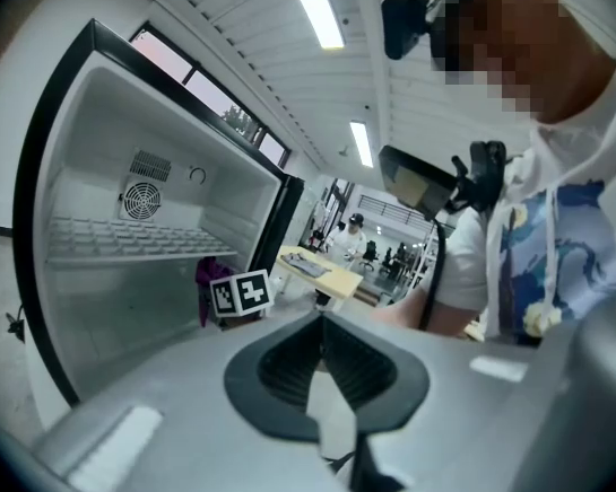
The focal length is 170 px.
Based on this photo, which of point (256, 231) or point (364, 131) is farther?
point (364, 131)

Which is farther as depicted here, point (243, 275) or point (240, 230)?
point (240, 230)

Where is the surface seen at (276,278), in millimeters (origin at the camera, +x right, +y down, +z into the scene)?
(-432, 443, 2319)

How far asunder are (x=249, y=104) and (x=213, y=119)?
268.0 cm

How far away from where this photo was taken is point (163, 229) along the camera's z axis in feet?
0.893

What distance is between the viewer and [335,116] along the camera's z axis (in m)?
1.911

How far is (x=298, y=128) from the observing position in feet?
8.338

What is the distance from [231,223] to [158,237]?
0.140 metres

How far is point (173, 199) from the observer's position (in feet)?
0.959

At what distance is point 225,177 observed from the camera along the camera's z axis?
1.103 ft

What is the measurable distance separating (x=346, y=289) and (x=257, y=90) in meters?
2.500

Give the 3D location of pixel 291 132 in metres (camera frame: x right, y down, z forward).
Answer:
(-0.297, -1.880, 2.484)

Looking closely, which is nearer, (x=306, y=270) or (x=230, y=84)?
(x=306, y=270)

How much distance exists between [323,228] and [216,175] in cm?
377.4

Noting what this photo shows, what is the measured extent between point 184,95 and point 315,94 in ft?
7.359

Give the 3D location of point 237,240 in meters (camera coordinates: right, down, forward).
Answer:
(-0.142, -0.009, 0.334)

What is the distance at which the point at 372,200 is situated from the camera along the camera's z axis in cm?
389.4

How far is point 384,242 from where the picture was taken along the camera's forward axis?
406.9 cm

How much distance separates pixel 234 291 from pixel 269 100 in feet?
8.667

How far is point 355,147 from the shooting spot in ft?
8.196

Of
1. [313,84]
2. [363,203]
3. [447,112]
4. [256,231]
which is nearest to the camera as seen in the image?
[256,231]

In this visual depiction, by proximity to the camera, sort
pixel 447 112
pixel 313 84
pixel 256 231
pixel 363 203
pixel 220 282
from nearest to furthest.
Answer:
1. pixel 220 282
2. pixel 256 231
3. pixel 447 112
4. pixel 313 84
5. pixel 363 203

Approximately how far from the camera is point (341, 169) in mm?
3525
